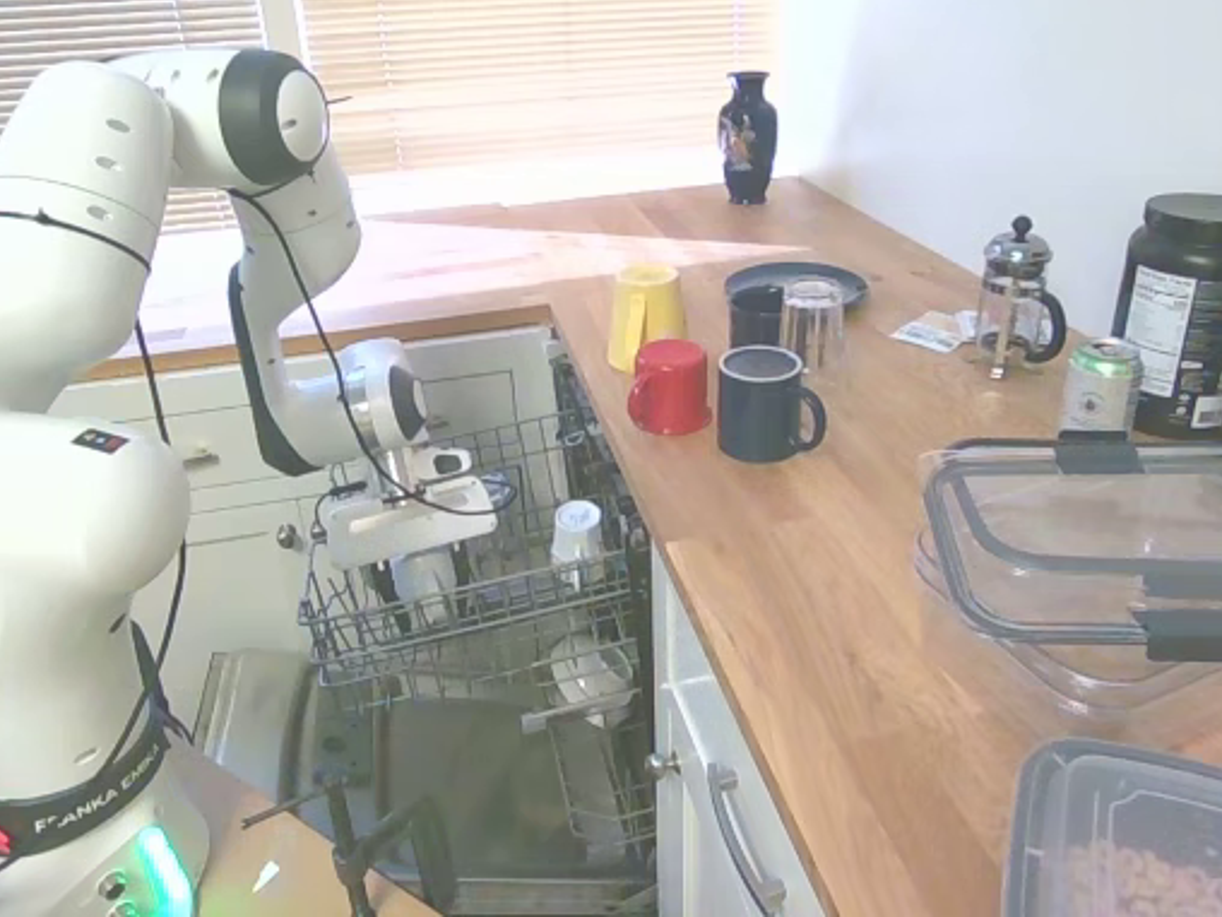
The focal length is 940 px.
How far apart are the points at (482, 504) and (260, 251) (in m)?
0.417
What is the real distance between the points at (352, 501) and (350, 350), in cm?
17.9
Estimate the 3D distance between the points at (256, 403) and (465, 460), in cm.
25.5
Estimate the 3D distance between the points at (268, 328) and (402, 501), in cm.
29.6
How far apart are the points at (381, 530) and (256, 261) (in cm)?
38.4
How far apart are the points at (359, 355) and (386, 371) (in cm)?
7.2
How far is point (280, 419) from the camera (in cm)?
98.4
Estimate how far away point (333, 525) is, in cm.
110.2
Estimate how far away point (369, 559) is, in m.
1.108
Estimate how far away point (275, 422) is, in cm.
98.3
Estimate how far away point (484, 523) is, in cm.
112.4
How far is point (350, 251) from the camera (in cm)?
88.9
